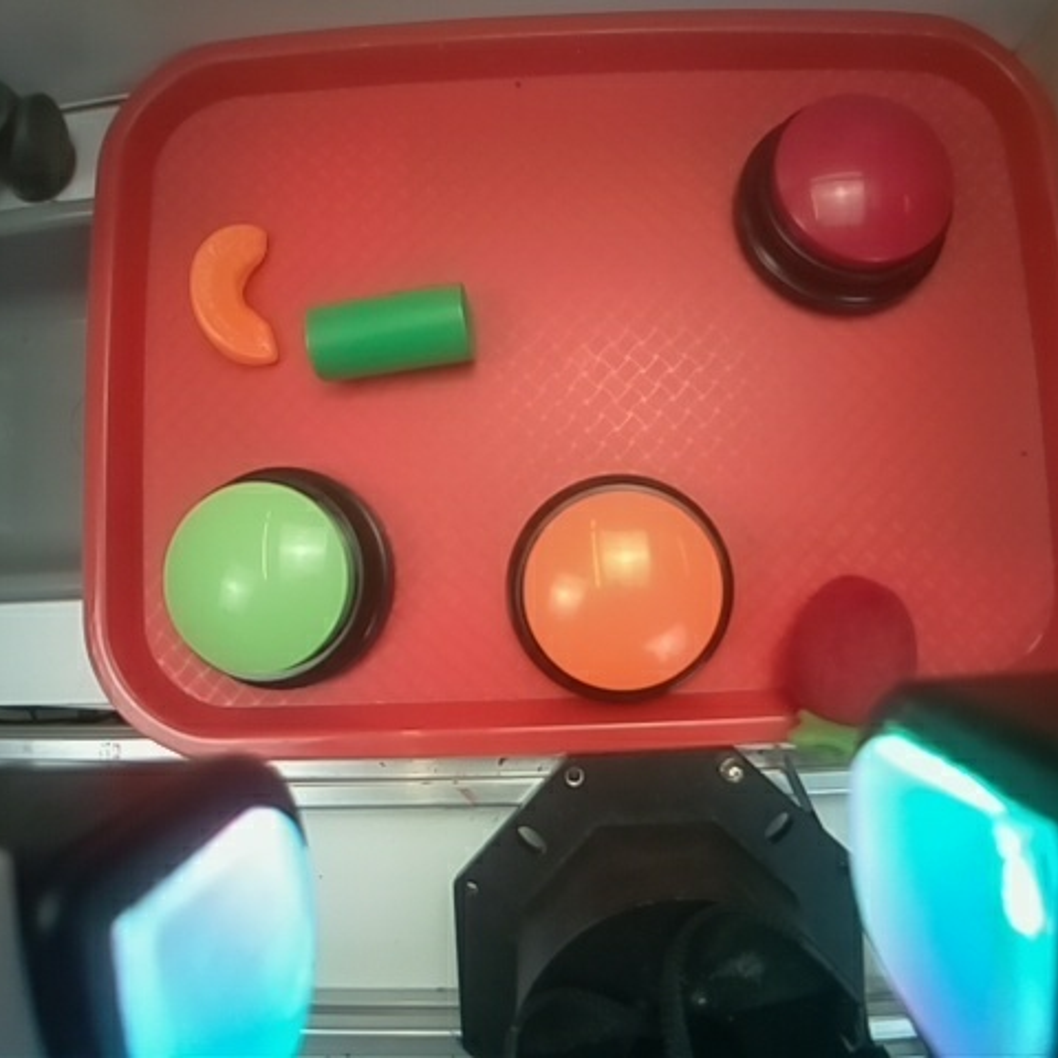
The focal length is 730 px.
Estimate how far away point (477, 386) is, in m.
0.297
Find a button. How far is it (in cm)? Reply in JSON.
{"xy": [263, 580], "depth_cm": 25.9}
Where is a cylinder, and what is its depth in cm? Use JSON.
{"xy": [386, 329], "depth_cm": 27.3}
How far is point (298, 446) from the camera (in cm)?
29.3
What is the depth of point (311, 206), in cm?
30.0
